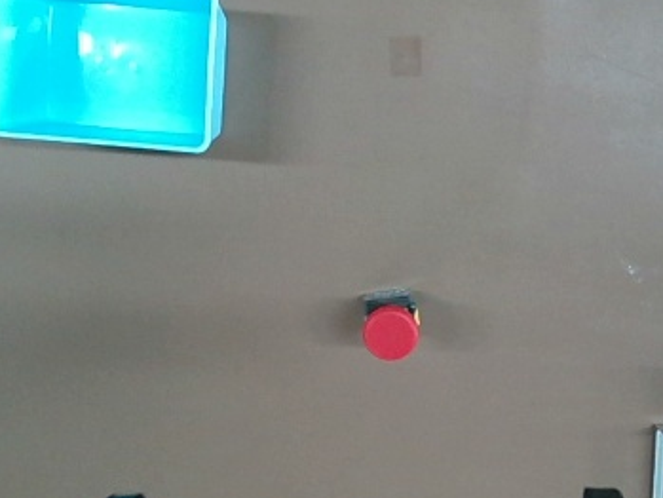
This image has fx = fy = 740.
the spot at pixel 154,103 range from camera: 568 mm
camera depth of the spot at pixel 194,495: 619 mm
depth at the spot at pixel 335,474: 610 mm
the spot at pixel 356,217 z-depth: 574 mm
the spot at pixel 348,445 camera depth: 606 mm
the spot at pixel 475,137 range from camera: 558 mm
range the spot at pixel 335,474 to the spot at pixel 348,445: 27 mm
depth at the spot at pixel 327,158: 567 mm
